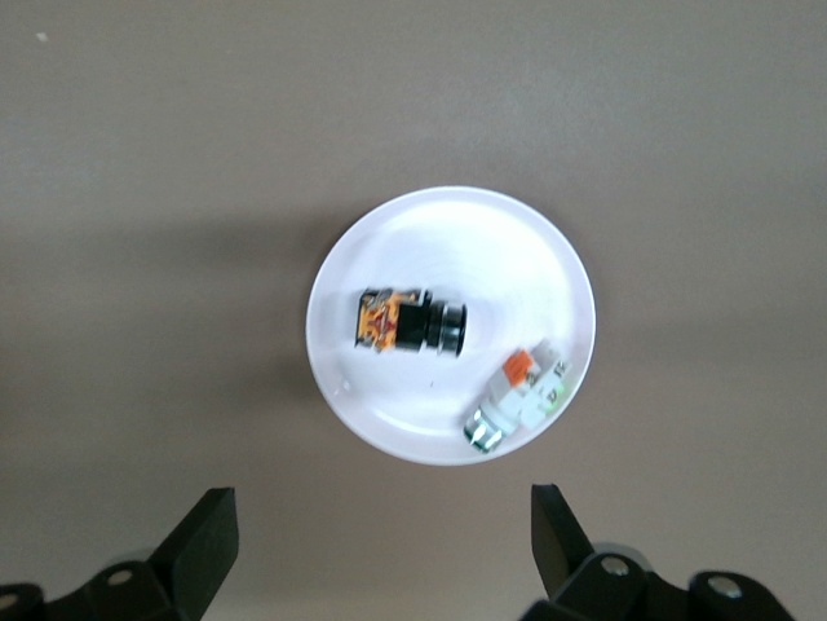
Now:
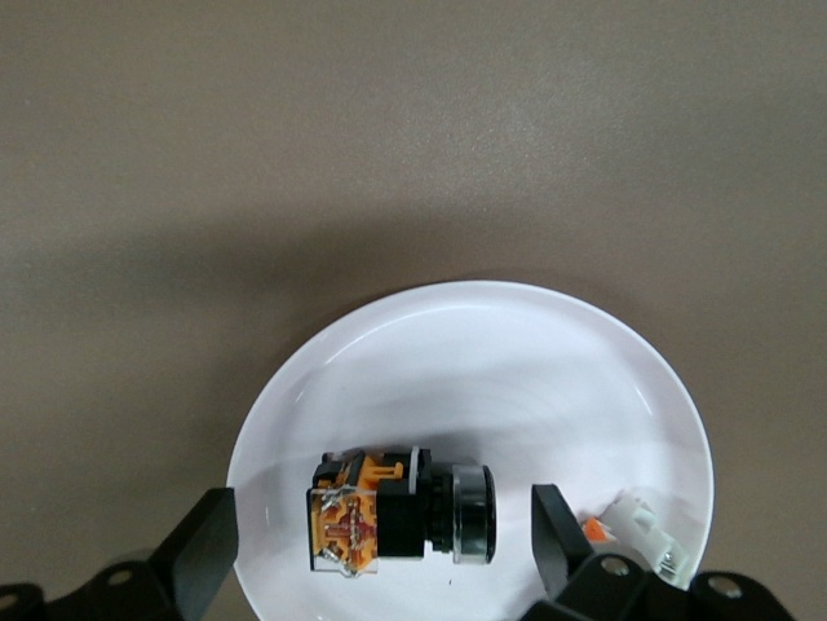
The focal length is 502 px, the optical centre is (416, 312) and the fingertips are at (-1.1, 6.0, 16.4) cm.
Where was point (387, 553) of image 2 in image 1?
[401, 339]
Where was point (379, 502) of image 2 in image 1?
[400, 309]
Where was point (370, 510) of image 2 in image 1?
[394, 313]
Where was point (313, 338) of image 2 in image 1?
[371, 212]
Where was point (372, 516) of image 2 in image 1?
[395, 317]
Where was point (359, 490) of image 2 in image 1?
[390, 301]
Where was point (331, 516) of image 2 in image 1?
[371, 316]
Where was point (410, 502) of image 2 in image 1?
[419, 310]
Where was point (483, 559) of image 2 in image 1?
[454, 354]
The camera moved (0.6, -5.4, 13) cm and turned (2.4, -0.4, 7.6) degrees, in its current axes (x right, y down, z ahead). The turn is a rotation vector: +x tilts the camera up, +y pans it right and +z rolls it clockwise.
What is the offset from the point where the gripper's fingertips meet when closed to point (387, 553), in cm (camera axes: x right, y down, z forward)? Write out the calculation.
Same point in image 1: (401, 339)
Lens distortion: small
With the camera's turn undone = (401, 339) rotated by (-2.4, 0.4, -7.6) degrees = (410, 362)
Shift in y = 362 − 553 = -191 px
Pixels from centre = 362 − 312 = 50 px
Depth = (focal length × move down − pixels from centre × move ahead) / shift = (502 × (-5.4) − 50 × 13) / (-191) = (-2710.8 − 650) / (-191) = -3360.8 / (-191) = 17.6 cm
Right of the camera = (x − centre x) × depth / focal length = (387 − 416) × 17.6 / 502 = -1.0 cm
Down from the camera = (y − centre y) × depth / focal length = (553 − 312) × 17.6 / 502 = 8.4 cm
Offset = (right, down, depth) − fingertips = (-1.0, 8.4, 17.6) − (-1.1, 6.0, 16.4) = (0.1, 2.4, 1.2) cm
Between the fingers? no
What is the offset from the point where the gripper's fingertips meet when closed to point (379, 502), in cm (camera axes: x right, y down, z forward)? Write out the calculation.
Same point in image 1: (400, 309)
Lens distortion: small
With the camera's turn undone = (400, 309) rotated by (-2.4, 0.4, -7.6) degrees = (405, 332)
Shift in y = 332 − 502 = -170 px
Pixels from centre = 332 − 312 = 20 px
Depth = (focal length × move down − pixels from centre × move ahead) / shift = (502 × (-5.4) − 20 × 13) / (-170) = (-2710.8 − 260) / (-170) = -2970.8 / (-170) = 17.5 cm
Right of the camera = (x − centre x) × depth / focal length = (379 − 416) × 17.5 / 502 = -1.3 cm
Down from the camera = (y − centre y) × depth / focal length = (502 − 312) × 17.5 / 502 = 6.6 cm
Offset = (right, down, depth) − fingertips = (-1.3, 6.6, 17.5) − (-1.1, 6.0, 16.4) = (-0.2, 0.6, 1.1) cm
Between the fingers? maybe
